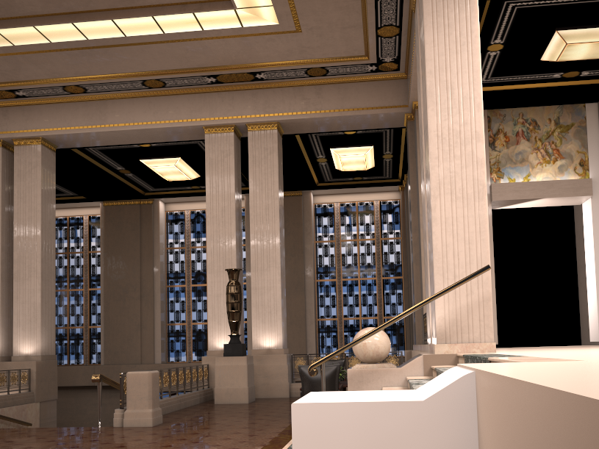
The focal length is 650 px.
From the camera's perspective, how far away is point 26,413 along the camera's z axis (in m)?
14.3

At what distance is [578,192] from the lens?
14.2 m

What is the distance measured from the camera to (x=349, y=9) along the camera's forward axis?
41.1ft

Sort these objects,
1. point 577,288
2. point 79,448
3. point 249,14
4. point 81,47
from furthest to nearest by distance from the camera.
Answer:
point 577,288 → point 81,47 → point 249,14 → point 79,448

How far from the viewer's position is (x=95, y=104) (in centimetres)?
1601

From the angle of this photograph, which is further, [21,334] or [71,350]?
[71,350]

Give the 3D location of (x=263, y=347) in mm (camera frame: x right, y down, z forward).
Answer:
(-825, 2809, 14576)

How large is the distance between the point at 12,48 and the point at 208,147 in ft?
14.6

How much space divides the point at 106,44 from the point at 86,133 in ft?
9.69

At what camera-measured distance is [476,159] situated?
324 inches

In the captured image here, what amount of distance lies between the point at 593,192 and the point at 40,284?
1291 centimetres

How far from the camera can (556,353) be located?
6.46 meters

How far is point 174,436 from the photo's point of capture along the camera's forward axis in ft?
26.5

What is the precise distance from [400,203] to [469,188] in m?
14.1

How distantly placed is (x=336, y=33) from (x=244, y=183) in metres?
8.84

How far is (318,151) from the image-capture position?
59.8ft

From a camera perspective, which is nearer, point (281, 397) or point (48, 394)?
point (281, 397)

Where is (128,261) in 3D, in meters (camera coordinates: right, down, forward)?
(-5.86, 1.28, 22.42)

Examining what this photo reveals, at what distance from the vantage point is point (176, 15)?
12617 mm

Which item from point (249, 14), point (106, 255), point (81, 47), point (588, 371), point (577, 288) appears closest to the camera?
point (588, 371)

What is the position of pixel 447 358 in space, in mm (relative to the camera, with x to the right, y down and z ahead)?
(1816, 1646, 7787)

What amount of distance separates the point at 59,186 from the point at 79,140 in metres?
5.46

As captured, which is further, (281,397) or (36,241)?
(36,241)
